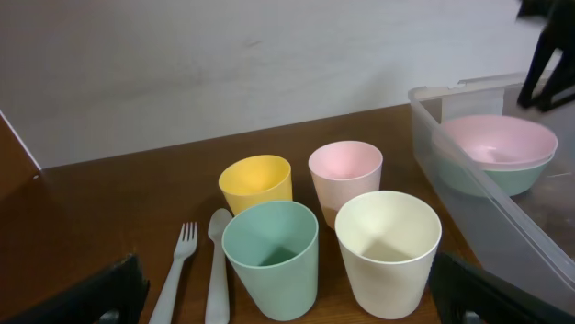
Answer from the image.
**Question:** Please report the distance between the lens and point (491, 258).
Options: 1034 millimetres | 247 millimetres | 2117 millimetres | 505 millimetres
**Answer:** 247 millimetres

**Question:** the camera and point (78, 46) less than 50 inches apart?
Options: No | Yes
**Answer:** Yes

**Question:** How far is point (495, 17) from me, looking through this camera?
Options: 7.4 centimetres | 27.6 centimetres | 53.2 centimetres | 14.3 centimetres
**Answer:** 53.2 centimetres

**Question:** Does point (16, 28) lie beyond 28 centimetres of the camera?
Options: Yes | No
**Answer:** Yes

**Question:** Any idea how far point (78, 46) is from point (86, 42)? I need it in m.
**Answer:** 0.018 metres

